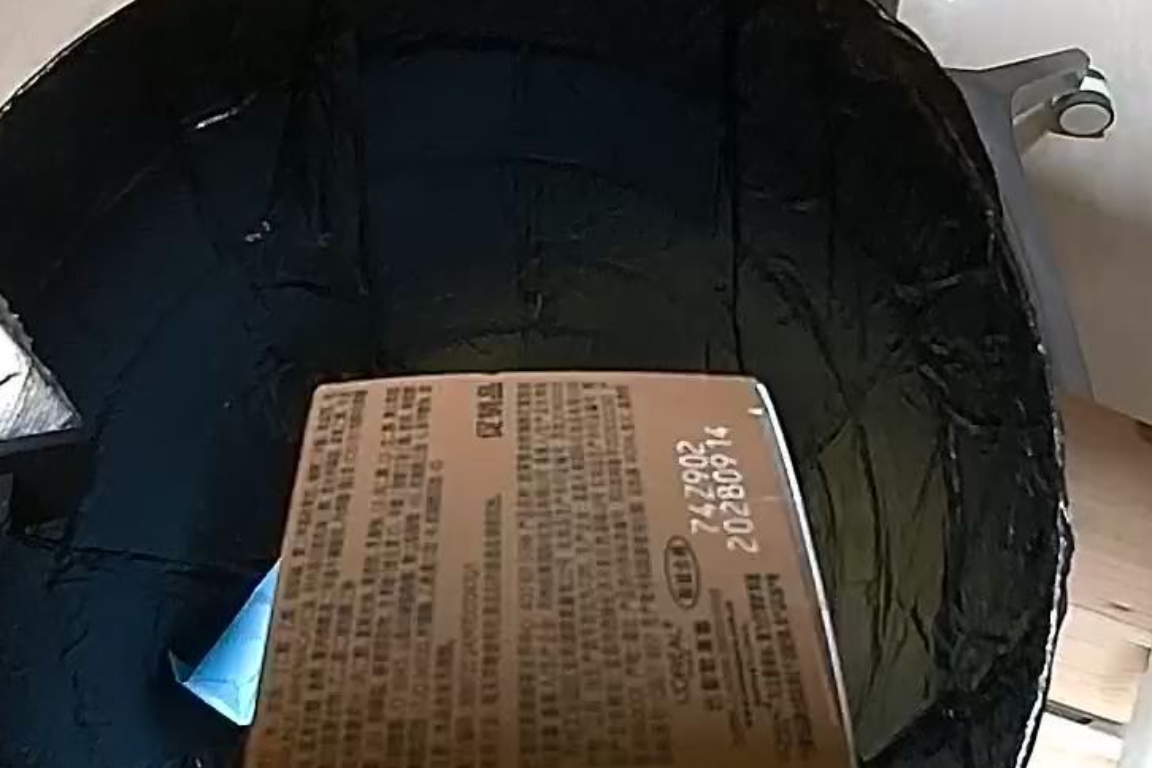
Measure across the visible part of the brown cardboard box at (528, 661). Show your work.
Actual size ≈ 5.4 cm
Endpoints: (260, 665), (838, 658)
Size in pixels = √((838 − 260)² + (665 − 658)²) = 578 px
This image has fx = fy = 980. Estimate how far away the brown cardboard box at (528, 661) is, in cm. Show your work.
Depth = focal length × actual size ÷ size in pixels = 980 × 5.4 ÷ 578 = 9.2 cm
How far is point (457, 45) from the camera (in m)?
0.201
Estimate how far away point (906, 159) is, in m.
0.146
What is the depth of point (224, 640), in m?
0.265
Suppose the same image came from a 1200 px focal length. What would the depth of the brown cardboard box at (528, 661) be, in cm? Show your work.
Depth = focal length × actual size ÷ size in pixels = 1200 × 5.4 ÷ 578 = 11.2 cm
